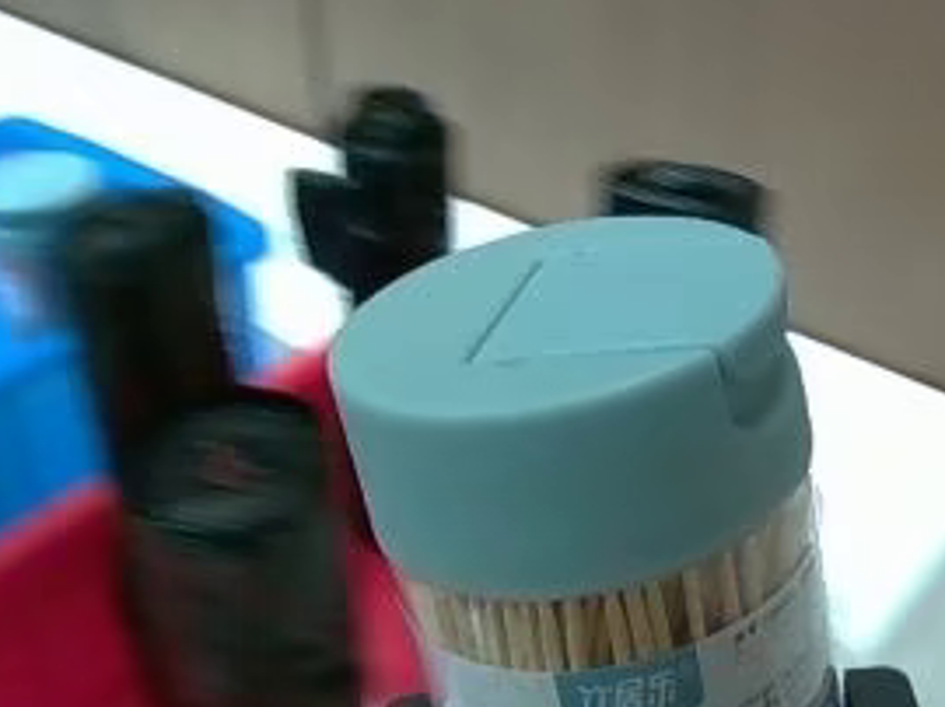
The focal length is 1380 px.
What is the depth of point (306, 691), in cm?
27.2
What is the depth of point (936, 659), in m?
0.34
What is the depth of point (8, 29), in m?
0.87
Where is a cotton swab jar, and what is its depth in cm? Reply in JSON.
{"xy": [568, 397], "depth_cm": 11.5}
